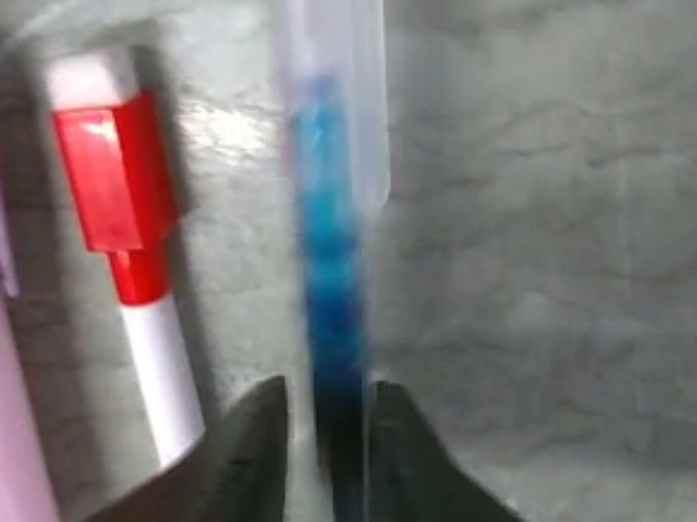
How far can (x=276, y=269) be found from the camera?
16.1 cm

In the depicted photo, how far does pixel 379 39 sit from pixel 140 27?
0.038 m

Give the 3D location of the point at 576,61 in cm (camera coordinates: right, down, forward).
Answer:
(3.4, -3.0, 14.0)

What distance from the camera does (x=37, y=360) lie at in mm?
175

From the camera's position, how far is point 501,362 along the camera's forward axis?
0.530 feet

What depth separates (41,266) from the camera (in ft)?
0.549

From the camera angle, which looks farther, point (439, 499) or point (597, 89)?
point (597, 89)

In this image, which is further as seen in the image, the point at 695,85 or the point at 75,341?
the point at 75,341

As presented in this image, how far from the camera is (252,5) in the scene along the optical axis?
0.473 feet

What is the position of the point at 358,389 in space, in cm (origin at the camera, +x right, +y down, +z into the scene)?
(0.1, 1.8, 13.4)

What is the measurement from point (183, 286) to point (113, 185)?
2.6 cm

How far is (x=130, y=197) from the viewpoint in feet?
0.481

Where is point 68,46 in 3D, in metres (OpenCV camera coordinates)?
(-0.045, -0.034, 0.151)

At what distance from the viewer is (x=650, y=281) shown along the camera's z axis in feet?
0.498

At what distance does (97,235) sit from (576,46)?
79 millimetres

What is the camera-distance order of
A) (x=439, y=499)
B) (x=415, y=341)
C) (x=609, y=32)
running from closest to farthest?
(x=439, y=499) → (x=609, y=32) → (x=415, y=341)

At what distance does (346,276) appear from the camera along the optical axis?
0.410 ft

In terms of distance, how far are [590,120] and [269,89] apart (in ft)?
0.163

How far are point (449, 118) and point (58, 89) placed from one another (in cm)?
5.9

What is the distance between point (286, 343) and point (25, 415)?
0.047m

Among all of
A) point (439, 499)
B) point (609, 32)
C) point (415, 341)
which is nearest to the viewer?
point (439, 499)

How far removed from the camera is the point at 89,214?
5.85 inches

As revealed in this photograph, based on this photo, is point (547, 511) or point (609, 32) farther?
point (547, 511)
